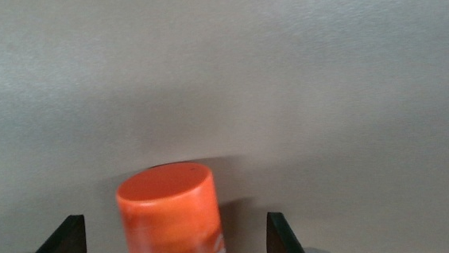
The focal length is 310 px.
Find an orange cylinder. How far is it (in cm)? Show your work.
Location: (167, 202)
Endpoints: (126, 240), (220, 224)
Span in the image = √((220 − 126)² + (240 − 224)²) = 95 px
True span ≈ 4.3 cm
Distance from the camera = focal length × true span / span in the image = 310 × 4.3 / 95 = 14.0 cm
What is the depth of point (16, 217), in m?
0.174
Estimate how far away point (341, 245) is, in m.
0.169
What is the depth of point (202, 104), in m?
0.161
